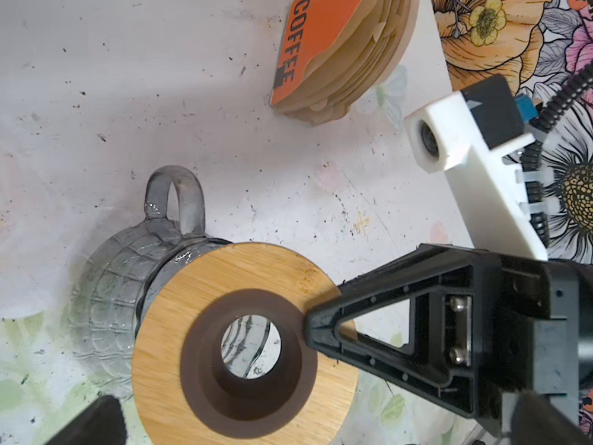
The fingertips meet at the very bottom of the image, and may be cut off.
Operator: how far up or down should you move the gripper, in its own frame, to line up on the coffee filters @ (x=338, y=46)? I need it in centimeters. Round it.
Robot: Go 4 centimeters up.
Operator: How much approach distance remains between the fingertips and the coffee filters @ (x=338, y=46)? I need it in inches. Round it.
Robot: About 12 inches along the axis.
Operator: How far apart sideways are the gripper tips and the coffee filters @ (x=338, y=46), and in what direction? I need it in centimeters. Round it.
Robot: Approximately 2 centimeters right.
